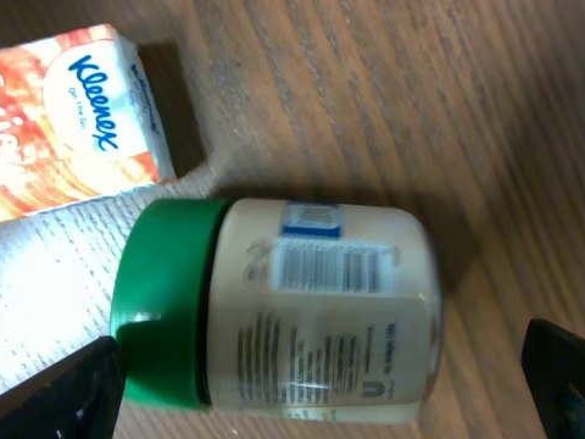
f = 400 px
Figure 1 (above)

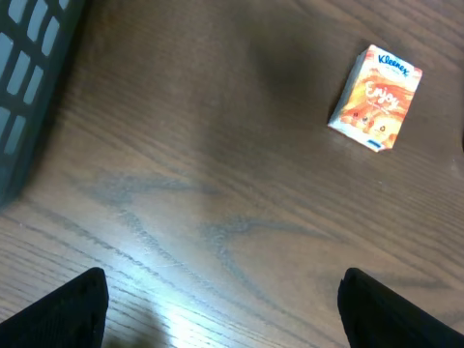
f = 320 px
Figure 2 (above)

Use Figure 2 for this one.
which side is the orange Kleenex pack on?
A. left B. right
B
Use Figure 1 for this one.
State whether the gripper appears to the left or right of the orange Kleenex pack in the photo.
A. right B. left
A
